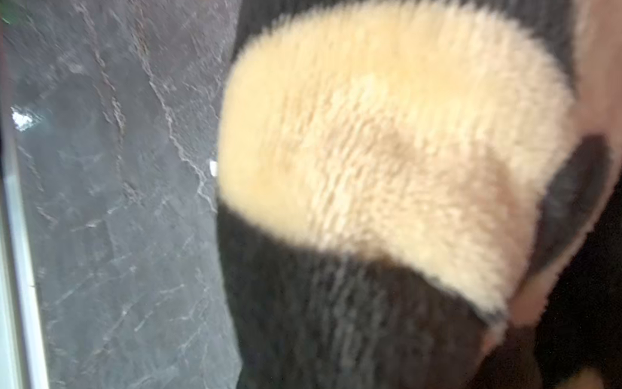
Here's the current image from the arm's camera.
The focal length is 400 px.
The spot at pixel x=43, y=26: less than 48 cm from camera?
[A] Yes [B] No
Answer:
A
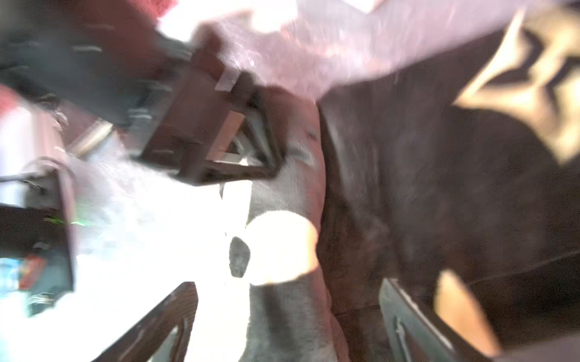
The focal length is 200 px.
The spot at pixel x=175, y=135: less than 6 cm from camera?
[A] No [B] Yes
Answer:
A
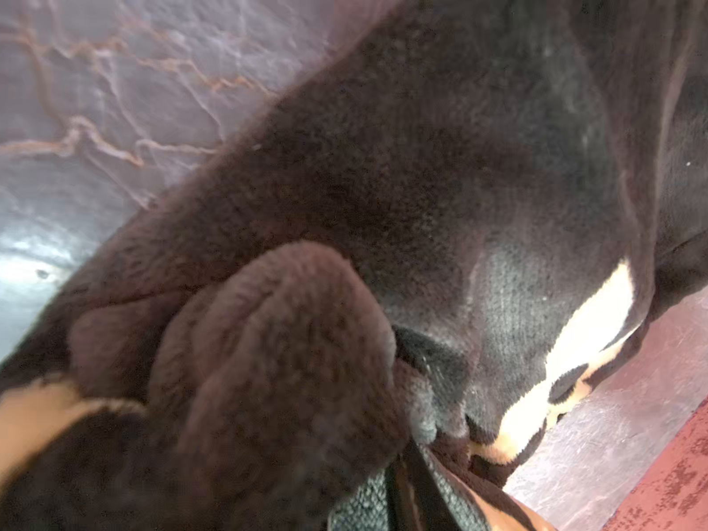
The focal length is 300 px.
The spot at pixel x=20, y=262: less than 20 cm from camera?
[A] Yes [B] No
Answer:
A
